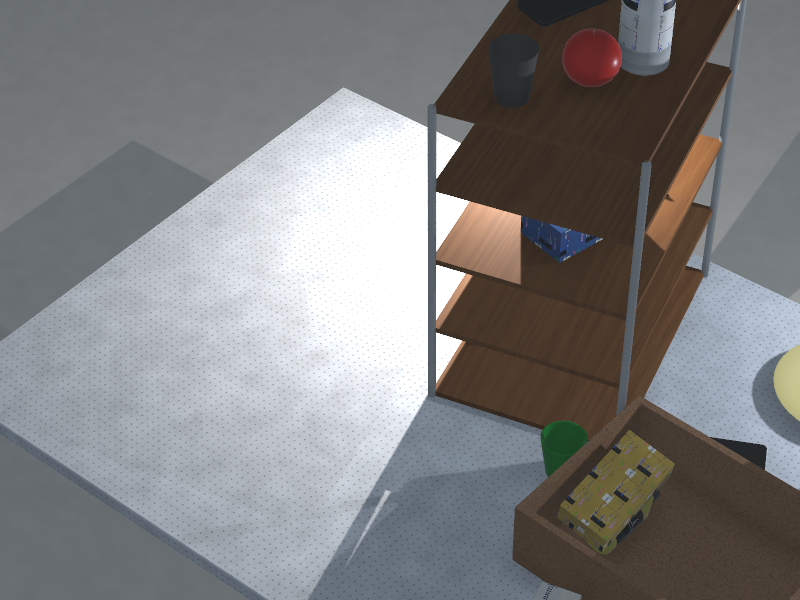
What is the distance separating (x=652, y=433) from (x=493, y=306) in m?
0.32

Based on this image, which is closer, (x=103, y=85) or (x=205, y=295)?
(x=205, y=295)

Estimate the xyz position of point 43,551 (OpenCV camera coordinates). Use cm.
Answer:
(-74.7, 52.7, 380.9)

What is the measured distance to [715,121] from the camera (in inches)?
191.12

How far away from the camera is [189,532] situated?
2.76 metres

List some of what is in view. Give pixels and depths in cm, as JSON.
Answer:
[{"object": "box", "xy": [615, 491], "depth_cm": 267.6}]

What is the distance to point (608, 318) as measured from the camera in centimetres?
286.9

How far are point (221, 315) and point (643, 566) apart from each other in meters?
0.86

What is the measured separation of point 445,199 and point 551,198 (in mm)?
701

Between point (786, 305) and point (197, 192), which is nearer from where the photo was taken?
point (786, 305)

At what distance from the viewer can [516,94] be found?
2542 mm

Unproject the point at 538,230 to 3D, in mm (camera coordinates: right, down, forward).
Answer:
(210, -105, 2758)

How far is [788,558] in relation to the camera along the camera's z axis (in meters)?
2.71

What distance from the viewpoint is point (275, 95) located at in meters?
4.96

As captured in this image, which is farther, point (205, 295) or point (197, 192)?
point (197, 192)

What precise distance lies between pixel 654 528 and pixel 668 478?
0.10 m

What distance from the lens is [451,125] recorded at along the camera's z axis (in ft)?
15.93

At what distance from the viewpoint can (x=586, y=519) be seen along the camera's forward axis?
2649 mm
